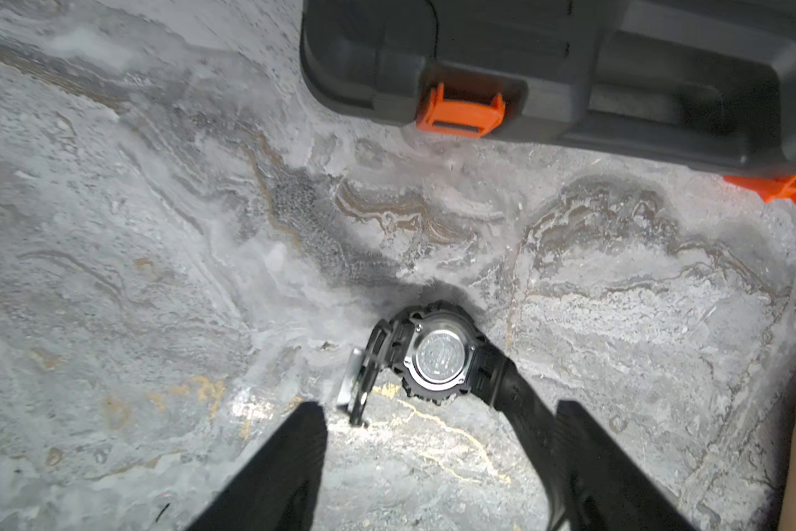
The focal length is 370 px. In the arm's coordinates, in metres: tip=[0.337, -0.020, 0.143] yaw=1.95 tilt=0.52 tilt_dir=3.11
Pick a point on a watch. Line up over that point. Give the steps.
Watch: pixel (438, 360)
Where the gripper would land: (392, 304)
Error right in the image ≈ 0.024 m
Error up in the image ≈ -0.027 m
Image right, in the arm's axes = (cos(yaw), sin(yaw)) = (cos(1.95), sin(1.95)) = (-0.370, 0.929)
Image up, in the arm's axes = (-sin(yaw), cos(yaw)) = (-0.929, -0.370)
Move = error right × image right + error up × image up = 0.024 × (-0.370, 0.929) + (-0.027) × (-0.929, -0.370) = (0.016, 0.032) m
New position = tip + move = (0.337, -0.020) + (0.016, 0.032) = (0.353, 0.012) m
Distance to move = √(0.016² + 0.032²) = 0.036 m
Lined up before moving (within 0.02 m)? 0.036 ≥ 0.02, so no
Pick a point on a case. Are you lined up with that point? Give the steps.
Case: pixel (638, 11)
Where the gripper would land: (392, 304)
Error right in the image ≈ 0.104 m
Error up in the image ≈ 0.136 m
Image right, in the arm's axes = (cos(yaw), sin(yaw)) = (cos(1.95), sin(1.95)) = (-0.370, 0.929)
Image up, in the arm's axes = (-sin(yaw), cos(yaw)) = (-0.929, -0.370)
Move = error right × image right + error up × image up = 0.104 × (-0.370, 0.929) + 0.136 × (-0.929, -0.370) = (-0.165, 0.046) m
New position = tip + move = (0.337, -0.020) + (-0.165, 0.046) = (0.172, 0.026) m
Distance to move = √((-0.165)² + 0.046²) = 0.171 m
Lined up (within 0.02 m)? 0.171 ≥ 0.02, so no
